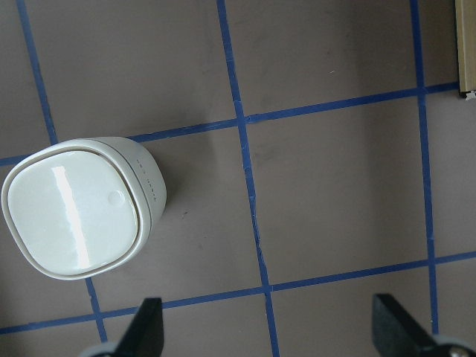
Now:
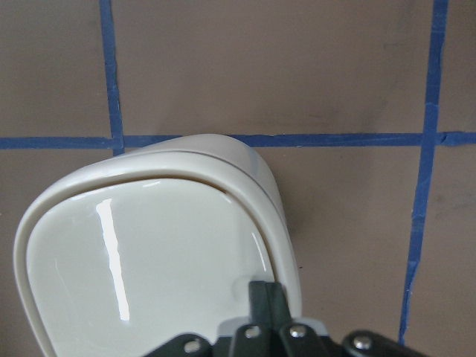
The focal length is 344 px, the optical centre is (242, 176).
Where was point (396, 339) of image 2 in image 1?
[255, 249]
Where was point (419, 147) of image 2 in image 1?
[236, 127]
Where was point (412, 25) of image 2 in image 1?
[215, 59]
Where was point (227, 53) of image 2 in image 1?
[114, 89]
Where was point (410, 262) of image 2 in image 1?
[250, 197]
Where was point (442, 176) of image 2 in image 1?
[254, 142]
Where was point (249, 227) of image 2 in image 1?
[111, 168]
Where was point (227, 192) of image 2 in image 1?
[99, 154]
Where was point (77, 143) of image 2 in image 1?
hidden
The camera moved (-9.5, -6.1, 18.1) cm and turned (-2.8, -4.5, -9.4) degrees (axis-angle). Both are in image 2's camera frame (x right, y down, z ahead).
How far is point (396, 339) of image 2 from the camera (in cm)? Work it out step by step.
Same point in image 1: (255, 249)
Lens distortion: small
Corrected for the turn = (255, 249) rotated by (2.8, 4.5, 9.4) degrees = (271, 235)
Disparity in x = 271 - 396 = -125 px
Pixels from centre = 271 - 242 = 29 px
Depth = (focal length * move right - pixels from centre * move ahead) / disparity = (344 * (-9.5) - 29 * 18.1) / (-125) = (-3268 - 524.9) / (-125) = -3792.9 / (-125) = 30.3 cm
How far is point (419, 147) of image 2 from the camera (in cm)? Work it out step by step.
Same point in image 1: (236, 127)
Lens distortion: small
Corrected for the turn = (236, 127) rotated by (2.8, 4.5, 9.4) degrees = (273, 112)
Disparity in x = 273 - 419 = -146 px
Pixels from centre = 273 - 242 = 31 px
Depth = (focal length * move right - pixels from centre * move ahead) / disparity = (344 * (-9.5) - 31 * 18.1) / (-146) = (-3268 - 561.1) / (-146) = -3829.1 / (-146) = 26.2 cm
